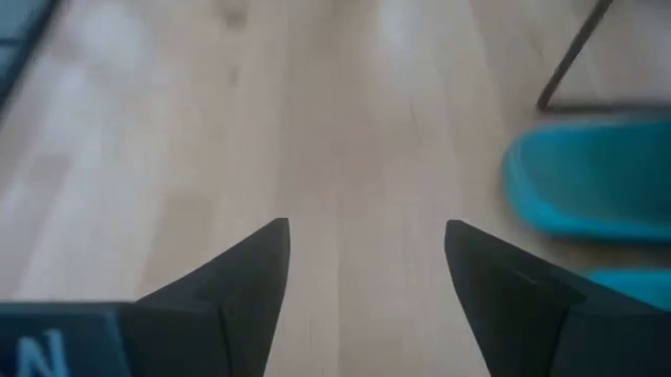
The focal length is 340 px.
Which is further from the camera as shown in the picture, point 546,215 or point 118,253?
point 118,253

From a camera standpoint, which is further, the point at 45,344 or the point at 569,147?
the point at 569,147

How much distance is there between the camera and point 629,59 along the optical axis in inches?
11.19

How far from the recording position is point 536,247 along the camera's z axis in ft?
0.734

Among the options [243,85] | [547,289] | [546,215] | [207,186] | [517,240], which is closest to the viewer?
[547,289]

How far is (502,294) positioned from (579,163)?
0.602 feet

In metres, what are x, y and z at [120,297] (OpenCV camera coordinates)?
(-0.149, 0.076, 0.234)

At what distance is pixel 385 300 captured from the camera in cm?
21.8

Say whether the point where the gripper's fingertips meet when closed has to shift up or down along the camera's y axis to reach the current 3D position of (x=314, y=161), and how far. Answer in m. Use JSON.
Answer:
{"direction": "up", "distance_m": 0.039}

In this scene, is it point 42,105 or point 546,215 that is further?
point 42,105

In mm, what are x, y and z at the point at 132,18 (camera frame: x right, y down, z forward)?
(-224, -186, 373)

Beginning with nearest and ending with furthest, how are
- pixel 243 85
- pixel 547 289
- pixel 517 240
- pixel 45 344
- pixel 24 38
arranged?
pixel 45 344 < pixel 547 289 < pixel 517 240 < pixel 243 85 < pixel 24 38

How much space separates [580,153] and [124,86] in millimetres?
383

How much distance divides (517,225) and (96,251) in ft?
0.987

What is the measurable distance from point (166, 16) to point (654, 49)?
466mm

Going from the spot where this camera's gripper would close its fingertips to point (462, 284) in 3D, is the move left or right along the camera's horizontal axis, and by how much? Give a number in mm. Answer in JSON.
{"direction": "right", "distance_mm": 25}

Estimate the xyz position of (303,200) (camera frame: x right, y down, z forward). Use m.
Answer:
(-0.025, 0.009, 0.255)

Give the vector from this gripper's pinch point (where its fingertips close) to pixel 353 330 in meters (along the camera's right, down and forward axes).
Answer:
(0.000, 0.070, 0.102)

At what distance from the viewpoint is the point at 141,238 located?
0.253 meters

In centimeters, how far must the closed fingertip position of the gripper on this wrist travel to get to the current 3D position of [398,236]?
13.2

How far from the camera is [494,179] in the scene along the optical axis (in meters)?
0.248

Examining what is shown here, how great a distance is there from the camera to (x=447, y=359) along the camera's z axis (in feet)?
0.656

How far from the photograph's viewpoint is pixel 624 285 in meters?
0.187

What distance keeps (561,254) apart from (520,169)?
63 millimetres

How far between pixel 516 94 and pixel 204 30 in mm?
305

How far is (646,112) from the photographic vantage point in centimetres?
26.1

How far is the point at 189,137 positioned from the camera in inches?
11.48
